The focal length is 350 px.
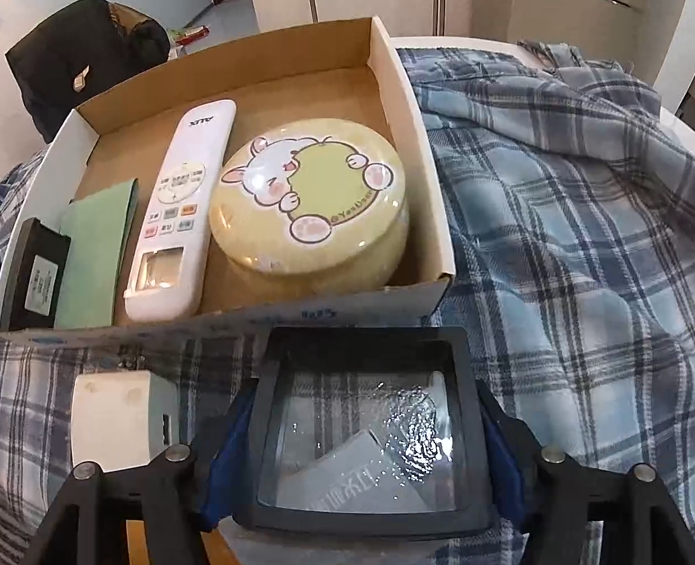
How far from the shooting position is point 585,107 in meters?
0.149

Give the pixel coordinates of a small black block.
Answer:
(38,279)

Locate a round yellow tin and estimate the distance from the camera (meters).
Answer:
[312, 199], 0.106 meters

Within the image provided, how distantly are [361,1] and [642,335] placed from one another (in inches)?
61.80

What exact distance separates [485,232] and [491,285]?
0.092 feet

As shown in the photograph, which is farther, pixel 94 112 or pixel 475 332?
pixel 94 112

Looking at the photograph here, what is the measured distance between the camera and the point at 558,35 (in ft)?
2.528

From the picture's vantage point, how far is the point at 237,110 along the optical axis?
196mm

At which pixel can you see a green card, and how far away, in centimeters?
(93,256), 15.9 centimeters

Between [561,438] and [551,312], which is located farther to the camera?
[551,312]

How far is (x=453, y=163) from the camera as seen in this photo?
0.522 ft

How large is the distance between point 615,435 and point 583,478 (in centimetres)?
7.4

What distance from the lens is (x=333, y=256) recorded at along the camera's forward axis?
9.9cm

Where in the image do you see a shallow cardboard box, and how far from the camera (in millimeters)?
[421,191], 119 millimeters

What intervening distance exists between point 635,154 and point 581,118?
0.039 metres

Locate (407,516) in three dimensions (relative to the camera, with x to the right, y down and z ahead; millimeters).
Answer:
(15, 58, 71)

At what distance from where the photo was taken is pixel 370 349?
11.6 cm

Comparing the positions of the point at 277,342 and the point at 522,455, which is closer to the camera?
the point at 522,455

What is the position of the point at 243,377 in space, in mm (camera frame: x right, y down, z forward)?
(-43, 38, 133)

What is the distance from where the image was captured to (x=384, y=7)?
112.3cm

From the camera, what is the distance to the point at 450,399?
99 millimetres

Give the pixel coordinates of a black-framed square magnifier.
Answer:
[363,425]

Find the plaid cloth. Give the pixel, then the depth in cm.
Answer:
[588,256], 14.0 cm
